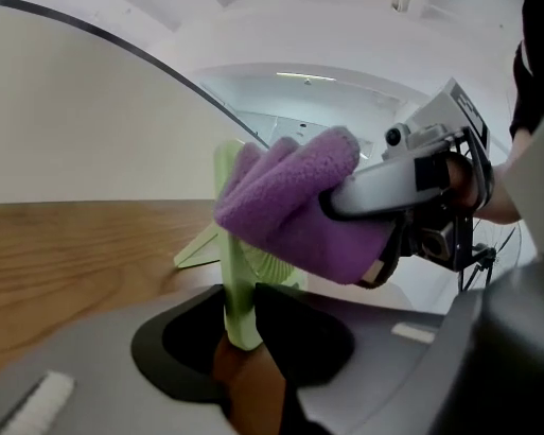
Compute the depth of the surface at (387, 224) in camera coordinates. Answer in m. Answer in JSON.
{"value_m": 0.10}
How far does the camera sit from the surface at (199, 201) (m)? Answer in JSON.
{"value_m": 0.40}
Check if the surface at (233, 104) is closer to camera than the surface at (319, 104). Answer in JSON.
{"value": false}
At what distance from the camera does the surface at (361, 135) appear (m)? Answer in JSON.
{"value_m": 3.01}
which is nearer, the surface at (231, 74) or the surface at (187, 283)
Answer in JSON.
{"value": "surface at (187, 283)"}
how far away is the surface at (199, 201) from the surface at (361, 135)
Answer in m. Answer in JSON.
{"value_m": 3.74}
how far between the surface at (231, 74) and the surface at (319, 104)
Answer in m. Answer in JSON.
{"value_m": 1.86}
